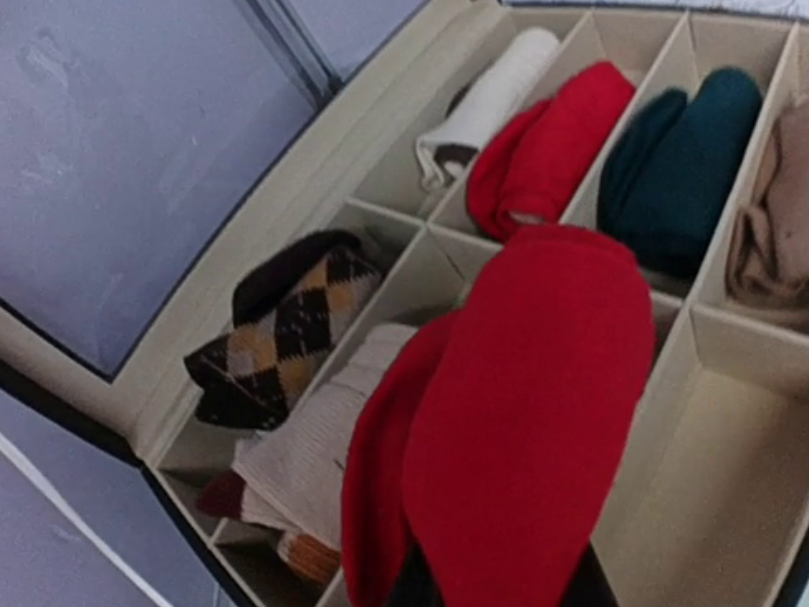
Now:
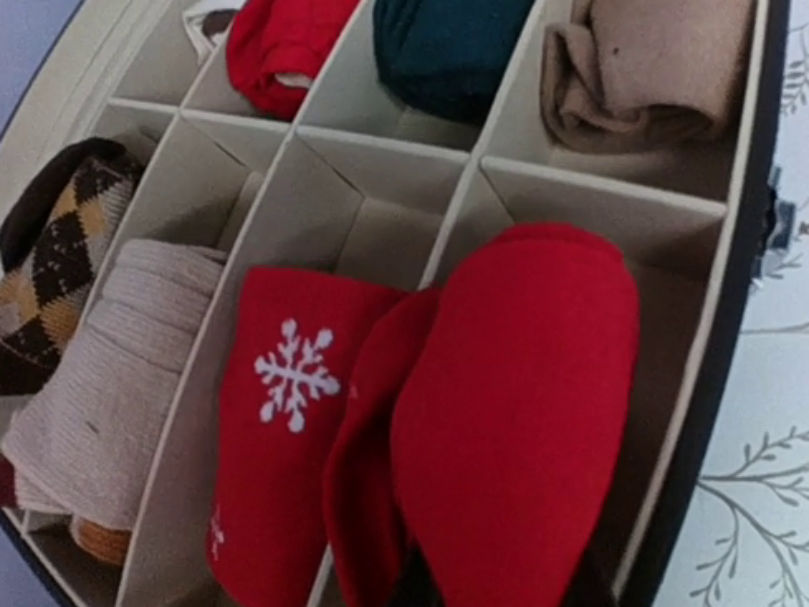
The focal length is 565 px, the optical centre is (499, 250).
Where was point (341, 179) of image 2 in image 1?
hidden
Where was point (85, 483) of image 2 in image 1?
[320, 508]
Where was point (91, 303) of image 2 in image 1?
[332, 366]
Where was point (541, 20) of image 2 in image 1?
[736, 205]
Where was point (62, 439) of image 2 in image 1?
[303, 469]
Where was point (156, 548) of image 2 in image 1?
hidden
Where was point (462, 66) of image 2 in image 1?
[673, 232]
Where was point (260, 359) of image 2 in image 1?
hidden
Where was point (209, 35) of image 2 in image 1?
[440, 161]
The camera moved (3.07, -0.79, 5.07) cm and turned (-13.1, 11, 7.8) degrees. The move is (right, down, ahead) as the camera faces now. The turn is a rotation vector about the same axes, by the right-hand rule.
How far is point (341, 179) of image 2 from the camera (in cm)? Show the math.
In image 1: hidden, so can't triangulate
Estimated depth ≈ 17.3 cm
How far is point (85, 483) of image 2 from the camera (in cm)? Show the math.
In image 1: (320, 508)
Lens distortion: too large to triangulate
Estimated depth ≈ 11.3 cm
